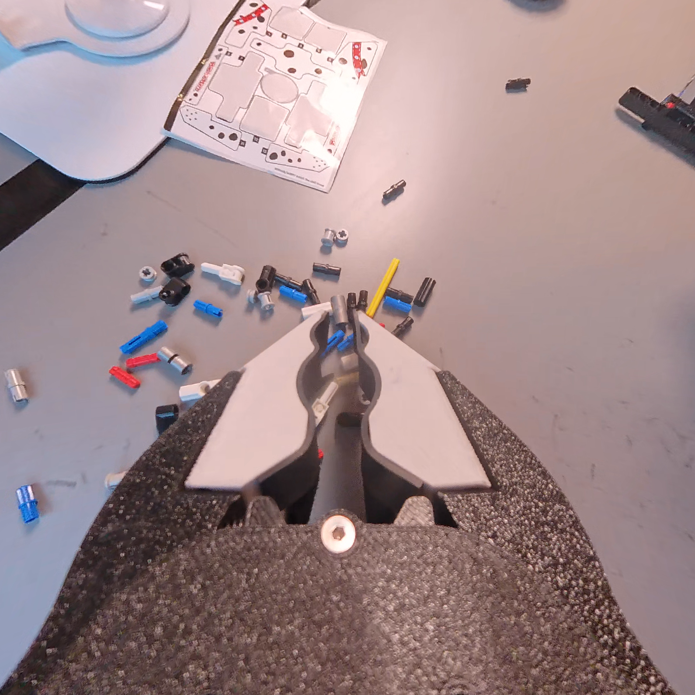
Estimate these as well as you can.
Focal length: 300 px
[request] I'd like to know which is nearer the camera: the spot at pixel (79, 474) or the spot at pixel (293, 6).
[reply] The spot at pixel (79, 474)
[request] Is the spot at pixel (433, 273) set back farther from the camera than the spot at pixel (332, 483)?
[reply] Yes
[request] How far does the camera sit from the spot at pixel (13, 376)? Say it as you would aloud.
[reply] One hundred forty-two millimetres
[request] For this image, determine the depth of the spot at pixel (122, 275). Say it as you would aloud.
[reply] One hundred sixty-two millimetres
